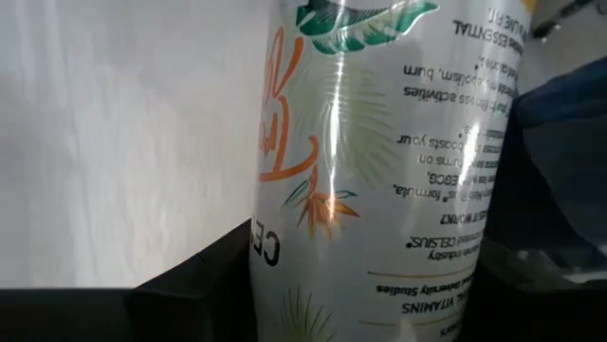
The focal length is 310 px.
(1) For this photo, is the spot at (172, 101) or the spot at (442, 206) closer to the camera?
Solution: spot at (442, 206)
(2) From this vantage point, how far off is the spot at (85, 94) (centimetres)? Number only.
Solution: 36.5
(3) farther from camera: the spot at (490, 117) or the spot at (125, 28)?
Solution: spot at (125, 28)
